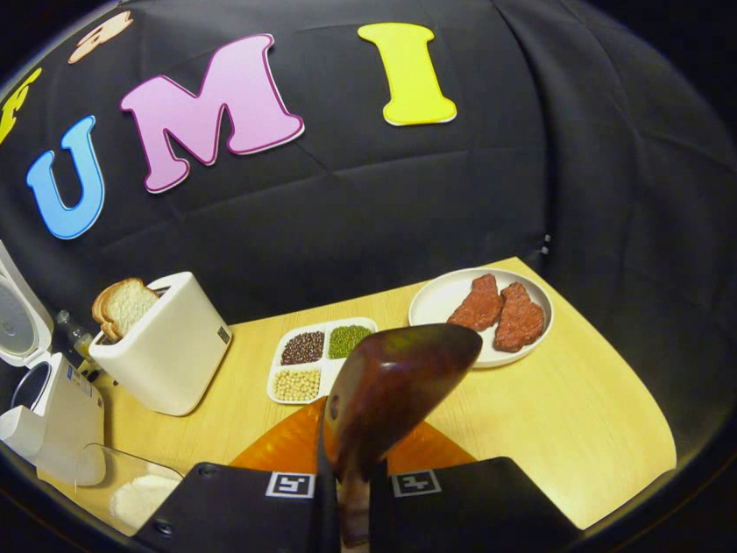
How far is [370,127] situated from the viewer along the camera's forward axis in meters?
0.456

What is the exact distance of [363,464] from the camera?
70 millimetres

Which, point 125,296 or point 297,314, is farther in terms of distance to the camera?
point 297,314

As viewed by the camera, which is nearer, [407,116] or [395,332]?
[395,332]

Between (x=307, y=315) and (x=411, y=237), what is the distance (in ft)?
0.921

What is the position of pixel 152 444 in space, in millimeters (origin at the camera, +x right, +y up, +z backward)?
(-308, -284, -240)

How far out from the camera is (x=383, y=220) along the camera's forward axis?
0.553 meters

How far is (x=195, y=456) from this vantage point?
0.232 meters

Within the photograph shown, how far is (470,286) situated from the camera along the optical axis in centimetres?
43.3

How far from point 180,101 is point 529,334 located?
721mm

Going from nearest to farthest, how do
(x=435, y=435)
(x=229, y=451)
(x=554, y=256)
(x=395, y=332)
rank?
(x=395, y=332), (x=435, y=435), (x=229, y=451), (x=554, y=256)

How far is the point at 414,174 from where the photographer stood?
1.698 ft

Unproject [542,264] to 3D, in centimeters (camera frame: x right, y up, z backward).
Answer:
(51.0, 3.9, -70.8)

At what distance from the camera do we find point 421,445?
0.289ft

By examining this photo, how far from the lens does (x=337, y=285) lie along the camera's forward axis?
60.4 centimetres

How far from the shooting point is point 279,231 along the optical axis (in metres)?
0.522

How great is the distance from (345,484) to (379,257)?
53.6 centimetres

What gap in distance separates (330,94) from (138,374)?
0.593 meters

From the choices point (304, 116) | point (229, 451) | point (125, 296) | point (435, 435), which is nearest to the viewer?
point (435, 435)

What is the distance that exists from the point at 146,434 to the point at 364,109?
0.737 metres

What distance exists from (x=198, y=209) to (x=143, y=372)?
1.202 feet

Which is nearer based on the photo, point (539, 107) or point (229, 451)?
point (229, 451)

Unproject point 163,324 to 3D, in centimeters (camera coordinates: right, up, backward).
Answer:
(-27.3, -7.5, -29.7)
